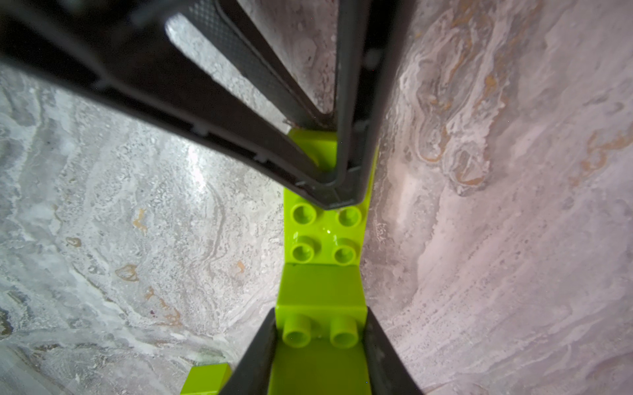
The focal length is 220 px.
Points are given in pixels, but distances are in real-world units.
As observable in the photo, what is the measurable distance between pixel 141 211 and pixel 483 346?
25.6 centimetres

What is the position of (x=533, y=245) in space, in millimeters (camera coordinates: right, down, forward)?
(133, 30, 136)

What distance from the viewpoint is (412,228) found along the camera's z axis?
0.431 ft

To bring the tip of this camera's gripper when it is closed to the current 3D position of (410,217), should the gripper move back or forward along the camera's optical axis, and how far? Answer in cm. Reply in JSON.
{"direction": "forward", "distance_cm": 3.3}

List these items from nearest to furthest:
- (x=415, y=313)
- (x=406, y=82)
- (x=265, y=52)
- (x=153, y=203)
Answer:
(x=265, y=52) < (x=406, y=82) < (x=153, y=203) < (x=415, y=313)

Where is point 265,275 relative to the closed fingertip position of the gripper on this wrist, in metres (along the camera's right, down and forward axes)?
(-0.034, 0.000, 0.051)

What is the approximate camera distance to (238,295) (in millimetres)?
153

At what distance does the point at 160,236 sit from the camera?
13.5 cm

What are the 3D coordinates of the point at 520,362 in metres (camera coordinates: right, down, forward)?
(0.166, 0.129, 0.180)

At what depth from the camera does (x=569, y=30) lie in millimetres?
93

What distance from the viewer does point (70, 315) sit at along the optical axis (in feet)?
0.532

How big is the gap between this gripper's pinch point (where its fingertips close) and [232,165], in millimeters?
82

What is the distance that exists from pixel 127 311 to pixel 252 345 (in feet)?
0.482

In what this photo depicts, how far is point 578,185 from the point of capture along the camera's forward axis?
120 mm

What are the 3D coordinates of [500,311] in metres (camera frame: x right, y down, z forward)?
(0.131, 0.079, 0.158)

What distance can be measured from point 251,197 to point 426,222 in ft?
0.333

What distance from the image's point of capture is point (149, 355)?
180 mm

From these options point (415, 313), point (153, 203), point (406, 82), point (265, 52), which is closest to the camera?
point (265, 52)

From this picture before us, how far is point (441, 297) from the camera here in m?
0.153

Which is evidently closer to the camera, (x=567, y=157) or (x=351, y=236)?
(x=351, y=236)

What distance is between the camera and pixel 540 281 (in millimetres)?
147

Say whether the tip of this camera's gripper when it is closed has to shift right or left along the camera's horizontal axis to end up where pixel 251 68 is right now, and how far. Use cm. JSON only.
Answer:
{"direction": "left", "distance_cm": 2.3}

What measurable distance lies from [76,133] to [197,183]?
0.061 m

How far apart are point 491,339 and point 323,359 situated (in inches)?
6.69

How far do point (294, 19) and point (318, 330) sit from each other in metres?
0.115

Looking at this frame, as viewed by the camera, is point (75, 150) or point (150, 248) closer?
point (75, 150)

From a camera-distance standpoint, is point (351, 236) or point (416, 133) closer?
point (351, 236)
